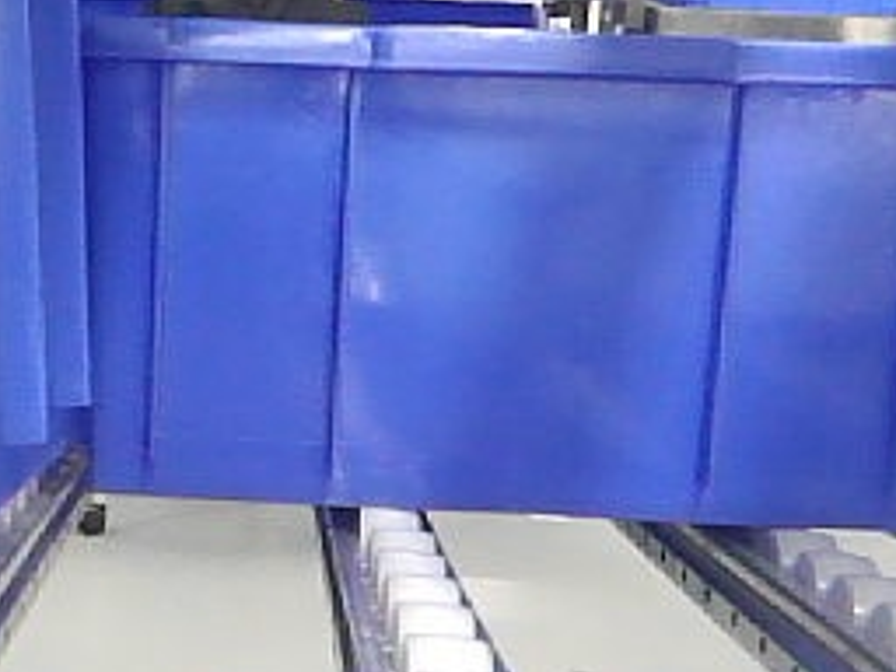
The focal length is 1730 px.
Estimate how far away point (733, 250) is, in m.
0.610
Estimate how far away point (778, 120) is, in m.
0.603
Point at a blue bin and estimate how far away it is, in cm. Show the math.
Pixel: (656, 278)
Opposite edges: (547, 510), (569, 38)
Apparent size = √((569 - 547)² + (510 - 38)²) = 473 px
Real size ≈ 16.8 cm
Distance from the camera = focal length × real size / apparent size = 1730 × 16.8 / 473 = 61.4 cm
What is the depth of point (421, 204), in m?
0.615
